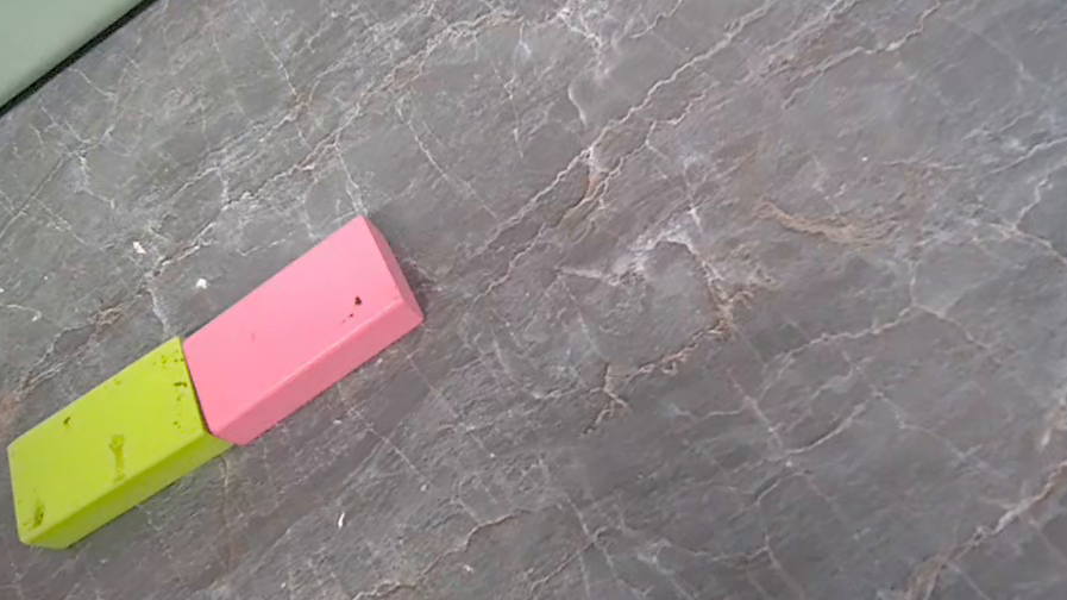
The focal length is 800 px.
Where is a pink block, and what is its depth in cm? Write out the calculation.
Location: (328, 313)
Edge pixels: (200, 401), (396, 265)
Apparent size = sqrt((396 - 200)^2 + (401 - 265)^2) = 239 px
Physical size: about 6.1 cm
Distance from the camera = focal length * physical size / apparent size = 800 * 6.1 / 239 = 20.4 cm
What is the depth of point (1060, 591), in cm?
15.1
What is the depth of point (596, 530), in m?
0.18
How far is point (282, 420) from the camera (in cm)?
21.6
